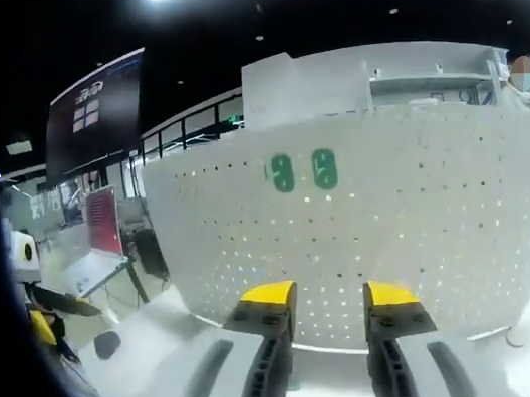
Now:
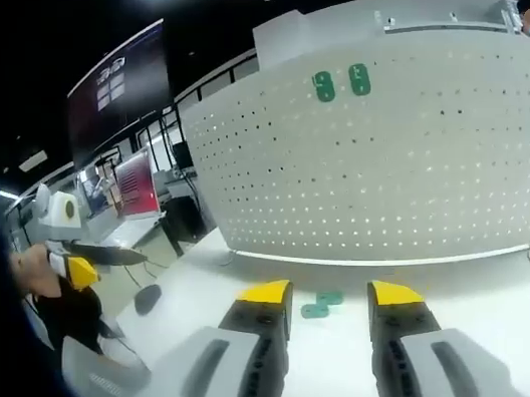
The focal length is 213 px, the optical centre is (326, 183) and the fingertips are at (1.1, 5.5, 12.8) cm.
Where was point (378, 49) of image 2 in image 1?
[348, 132]
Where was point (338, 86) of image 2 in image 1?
[299, 176]
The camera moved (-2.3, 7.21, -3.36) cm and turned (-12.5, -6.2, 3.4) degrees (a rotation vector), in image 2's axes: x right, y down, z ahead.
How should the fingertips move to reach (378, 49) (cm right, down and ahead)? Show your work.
Same point in image 1: (348, 132)
Lens distortion: too large to triangulate
Depth ≈ 23.5 cm
Right of the camera ≈ 6.9 cm
Down from the camera ≈ -17.7 cm
Offset = (right, down, depth) - fingertips = (6.9, -17.7, 23.5) - (1.1, 5.5, 12.8) = (5.8, -23.2, 10.7) cm
Between the fingers? no
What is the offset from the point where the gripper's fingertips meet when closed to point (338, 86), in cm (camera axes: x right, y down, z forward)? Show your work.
Same point in image 1: (299, 176)
Lens distortion: too large to triangulate
Depth ≈ 27.1 cm
Right of the camera ≈ 1.7 cm
Down from the camera ≈ -13.3 cm
Offset = (right, down, depth) - fingertips = (1.7, -13.3, 27.1) - (1.1, 5.5, 12.8) = (0.6, -18.8, 14.3) cm
Between the fingers? no
